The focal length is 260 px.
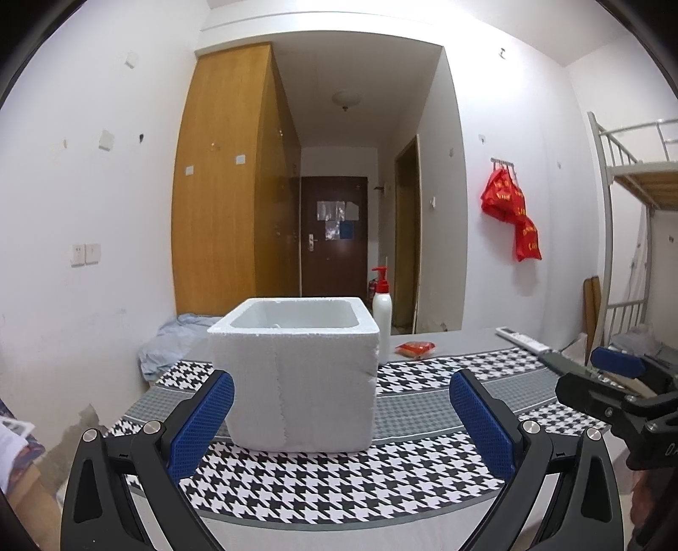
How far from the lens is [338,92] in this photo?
2072 mm

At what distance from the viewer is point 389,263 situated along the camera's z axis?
334.3 cm

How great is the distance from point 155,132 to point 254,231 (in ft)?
3.067

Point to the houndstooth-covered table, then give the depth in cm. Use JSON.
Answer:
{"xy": [339, 483], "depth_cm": 23.1}

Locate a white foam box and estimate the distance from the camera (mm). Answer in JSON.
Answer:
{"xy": [297, 382], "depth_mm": 255}

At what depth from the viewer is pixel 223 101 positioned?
1257mm

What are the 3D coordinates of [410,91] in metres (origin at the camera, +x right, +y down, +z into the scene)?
(0.689, -2.009, 1.925)

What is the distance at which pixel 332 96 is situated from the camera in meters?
2.157

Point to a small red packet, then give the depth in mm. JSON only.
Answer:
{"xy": [416, 349], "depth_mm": 555}

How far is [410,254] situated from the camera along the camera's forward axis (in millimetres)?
2929

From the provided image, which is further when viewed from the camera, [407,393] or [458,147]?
[458,147]

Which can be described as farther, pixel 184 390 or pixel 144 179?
pixel 144 179

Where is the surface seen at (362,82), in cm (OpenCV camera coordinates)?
(21.0, -202.2, 187.2)

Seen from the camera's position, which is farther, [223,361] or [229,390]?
[223,361]

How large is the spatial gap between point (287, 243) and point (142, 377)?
80.60 inches

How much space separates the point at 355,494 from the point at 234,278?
58.43 inches

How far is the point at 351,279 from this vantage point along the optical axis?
13.520 ft

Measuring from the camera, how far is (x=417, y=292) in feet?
7.622

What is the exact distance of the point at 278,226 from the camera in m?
2.241

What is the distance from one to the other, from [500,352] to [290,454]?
534 mm

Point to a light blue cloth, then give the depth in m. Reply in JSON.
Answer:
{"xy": [170, 343], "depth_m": 1.163}
